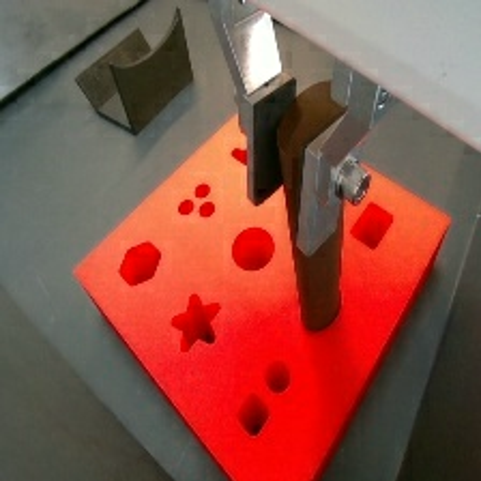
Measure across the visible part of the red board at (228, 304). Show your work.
Physical size ≈ 23.5 cm
Endpoints: (106, 239), (370, 379)
Size in pixels = √((370 − 106)² + (379 − 239)²) = 299 px
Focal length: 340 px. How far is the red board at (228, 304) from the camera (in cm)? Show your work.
Depth = focal length × physical size ÷ size in pixels = 340 × 23.5 ÷ 299 = 26.7 cm
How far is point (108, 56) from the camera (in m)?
0.491
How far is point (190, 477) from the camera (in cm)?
24.9
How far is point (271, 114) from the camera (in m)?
0.130
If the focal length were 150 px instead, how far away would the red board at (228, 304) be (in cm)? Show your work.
Depth = focal length × physical size ÷ size in pixels = 150 × 23.5 ÷ 299 = 11.8 cm
